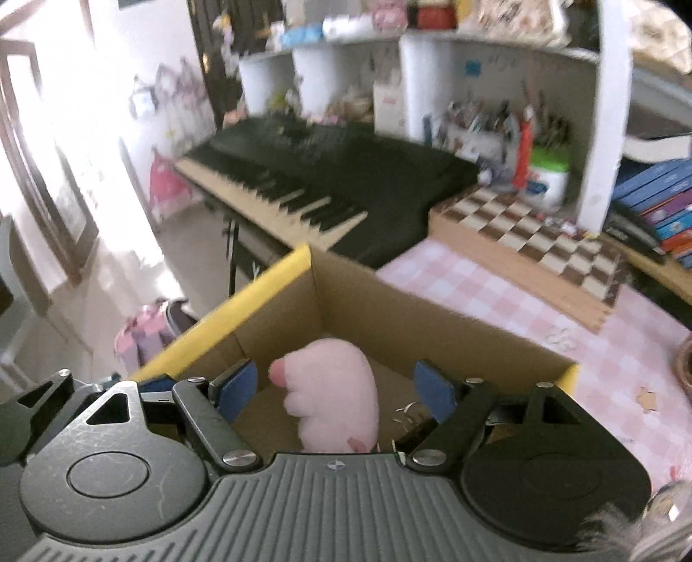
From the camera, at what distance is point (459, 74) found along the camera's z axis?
0.63 meters

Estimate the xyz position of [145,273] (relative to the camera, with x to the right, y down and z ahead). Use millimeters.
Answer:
(-1244, -90, 1868)

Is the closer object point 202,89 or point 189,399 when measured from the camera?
point 189,399

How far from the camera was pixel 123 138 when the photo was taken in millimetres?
1713

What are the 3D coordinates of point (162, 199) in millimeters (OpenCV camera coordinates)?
(-1273, -647, 2087)

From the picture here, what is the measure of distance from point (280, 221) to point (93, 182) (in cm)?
253.5

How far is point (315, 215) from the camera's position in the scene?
0.53 metres

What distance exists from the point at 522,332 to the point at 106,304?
2172mm

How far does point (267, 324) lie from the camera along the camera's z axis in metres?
0.28

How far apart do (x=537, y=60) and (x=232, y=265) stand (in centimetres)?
126.0

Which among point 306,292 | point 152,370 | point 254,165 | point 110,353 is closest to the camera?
point 152,370

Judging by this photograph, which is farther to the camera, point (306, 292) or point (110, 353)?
point (110, 353)

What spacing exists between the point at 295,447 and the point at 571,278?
350 millimetres

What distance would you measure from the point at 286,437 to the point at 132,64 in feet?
7.96

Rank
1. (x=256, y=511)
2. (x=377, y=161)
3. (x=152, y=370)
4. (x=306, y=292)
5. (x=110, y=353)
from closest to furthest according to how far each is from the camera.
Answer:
(x=256, y=511) → (x=152, y=370) → (x=306, y=292) → (x=377, y=161) → (x=110, y=353)

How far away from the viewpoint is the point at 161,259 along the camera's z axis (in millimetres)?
1945

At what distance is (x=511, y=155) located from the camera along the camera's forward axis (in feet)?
1.83

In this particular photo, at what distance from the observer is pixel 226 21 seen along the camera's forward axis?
4.019ft

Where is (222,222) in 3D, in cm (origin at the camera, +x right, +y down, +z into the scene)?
(-78.1, -45.1, 213.1)

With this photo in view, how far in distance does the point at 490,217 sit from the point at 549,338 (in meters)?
0.19

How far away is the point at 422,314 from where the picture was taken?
0.23 meters

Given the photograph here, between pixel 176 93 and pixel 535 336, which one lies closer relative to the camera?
pixel 535 336

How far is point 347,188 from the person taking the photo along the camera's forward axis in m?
0.55
